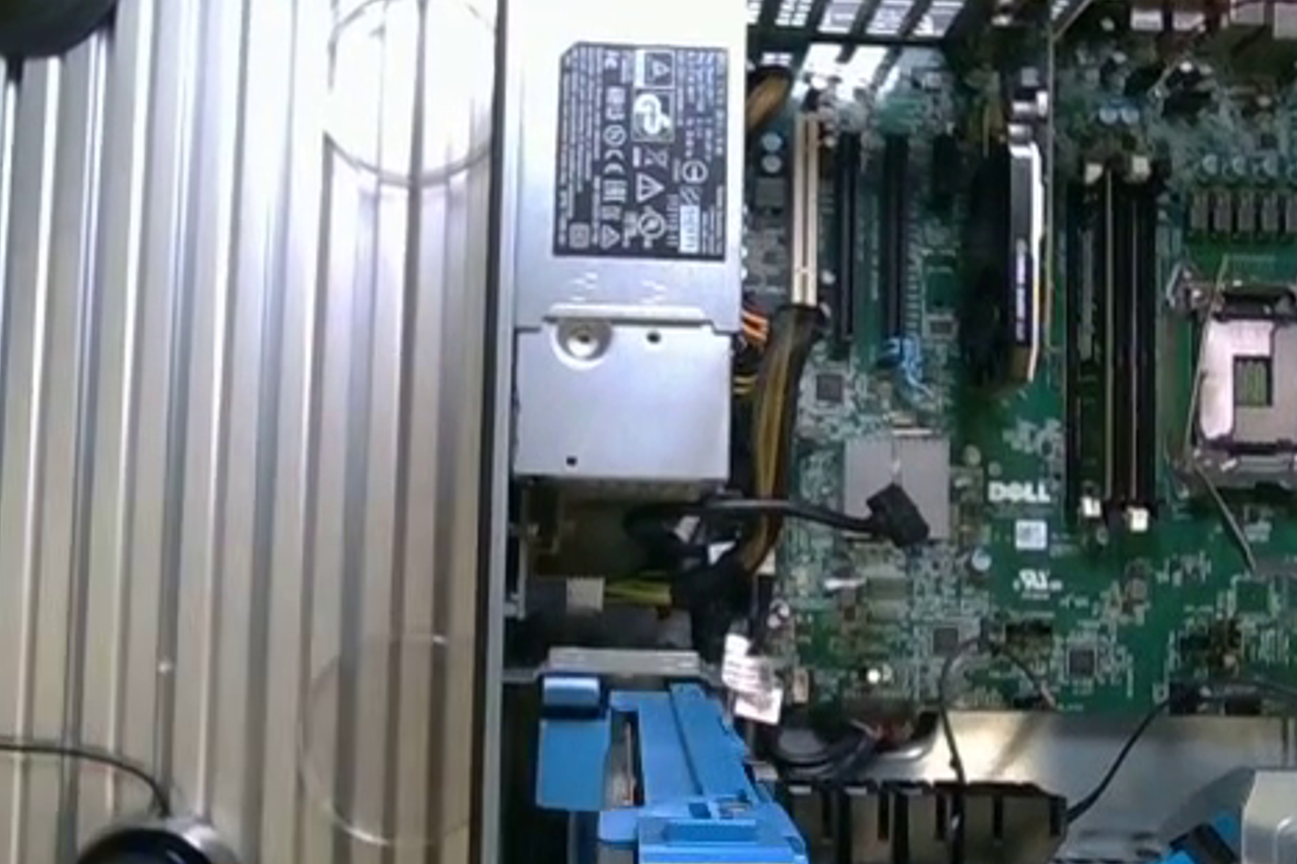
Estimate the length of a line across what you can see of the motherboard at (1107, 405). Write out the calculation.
Physical size ~ 29.4 cm
Endpoints: (1099, 30), (1115, 708)
Size in the image = sqrt((1115 - 1099)**2 + (708 - 30)**2) = 678 px
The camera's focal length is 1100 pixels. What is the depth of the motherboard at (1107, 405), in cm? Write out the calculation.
Distance = focal length * physical size / size in the image = 1100 * 29.4 / 678 = 47.7 cm
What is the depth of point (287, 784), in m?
0.483
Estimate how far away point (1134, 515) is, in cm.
45.0
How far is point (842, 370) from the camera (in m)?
0.470
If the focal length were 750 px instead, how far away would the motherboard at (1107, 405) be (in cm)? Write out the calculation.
Distance = focal length * physical size / size in the image = 750 * 29.4 / 678 = 32.5 cm
